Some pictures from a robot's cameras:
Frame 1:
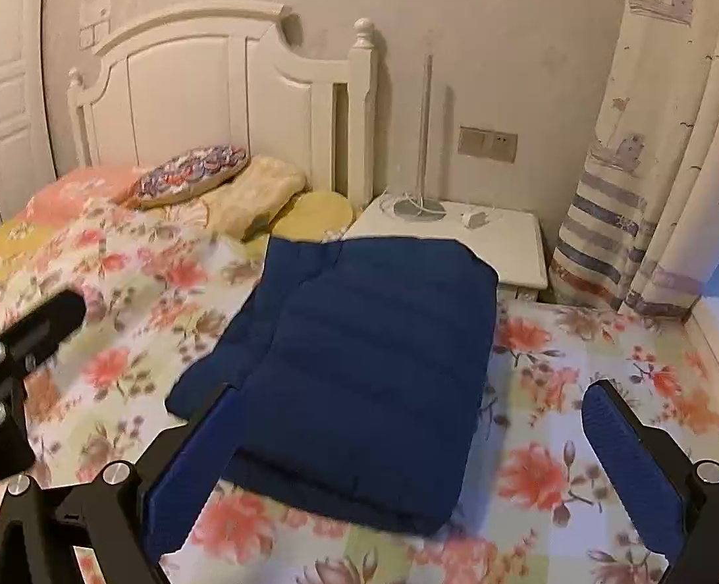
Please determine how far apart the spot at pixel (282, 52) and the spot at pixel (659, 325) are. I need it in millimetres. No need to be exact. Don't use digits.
one thousand two hundred sixteen millimetres
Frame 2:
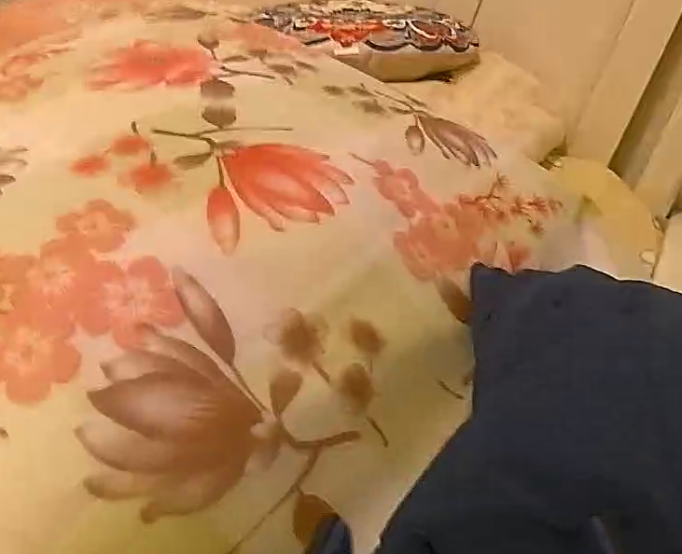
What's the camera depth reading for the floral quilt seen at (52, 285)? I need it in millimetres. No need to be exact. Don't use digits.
one hundred fifty-two millimetres
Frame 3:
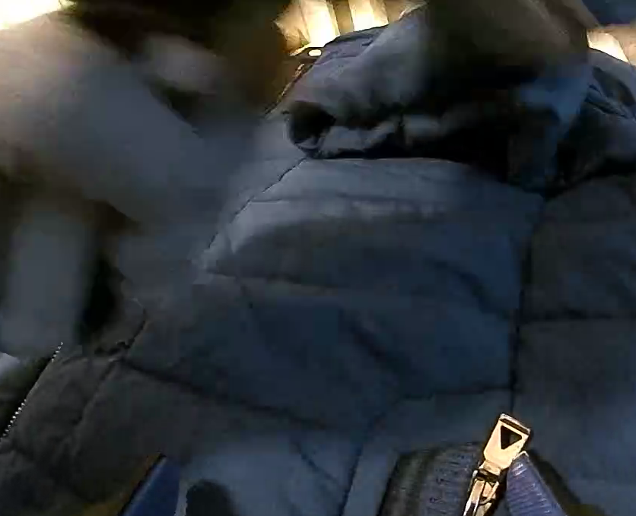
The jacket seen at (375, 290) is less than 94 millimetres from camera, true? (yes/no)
no
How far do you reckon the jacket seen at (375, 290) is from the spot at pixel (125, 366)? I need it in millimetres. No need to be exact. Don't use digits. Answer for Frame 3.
ninety-seven millimetres
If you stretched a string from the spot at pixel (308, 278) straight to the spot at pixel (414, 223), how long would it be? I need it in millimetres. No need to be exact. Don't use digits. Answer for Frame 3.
forty-four millimetres
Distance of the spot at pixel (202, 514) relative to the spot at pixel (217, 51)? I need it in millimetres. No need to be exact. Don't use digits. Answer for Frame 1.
one thousand three hundred forty-five millimetres
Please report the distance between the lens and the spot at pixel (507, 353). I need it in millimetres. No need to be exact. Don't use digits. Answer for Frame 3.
one hundred twenty-two millimetres
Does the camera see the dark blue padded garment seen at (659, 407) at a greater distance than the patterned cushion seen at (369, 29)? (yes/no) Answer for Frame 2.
no
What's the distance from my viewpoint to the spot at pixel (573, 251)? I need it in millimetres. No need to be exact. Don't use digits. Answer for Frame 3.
one hundred forty-one millimetres
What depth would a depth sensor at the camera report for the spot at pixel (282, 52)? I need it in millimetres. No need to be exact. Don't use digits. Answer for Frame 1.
one thousand eighty-six millimetres
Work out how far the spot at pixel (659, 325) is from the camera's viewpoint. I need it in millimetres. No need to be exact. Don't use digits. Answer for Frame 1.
four hundred eighty-five millimetres
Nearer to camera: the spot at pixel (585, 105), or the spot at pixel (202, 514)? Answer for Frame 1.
the spot at pixel (202, 514)
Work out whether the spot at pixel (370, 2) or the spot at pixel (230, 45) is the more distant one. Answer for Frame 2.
the spot at pixel (370, 2)
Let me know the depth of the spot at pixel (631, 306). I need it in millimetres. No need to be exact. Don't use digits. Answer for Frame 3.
one hundred twenty-one millimetres
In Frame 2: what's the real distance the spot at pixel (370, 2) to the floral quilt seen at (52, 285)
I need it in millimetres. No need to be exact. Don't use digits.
eight hundred forty-one millimetres
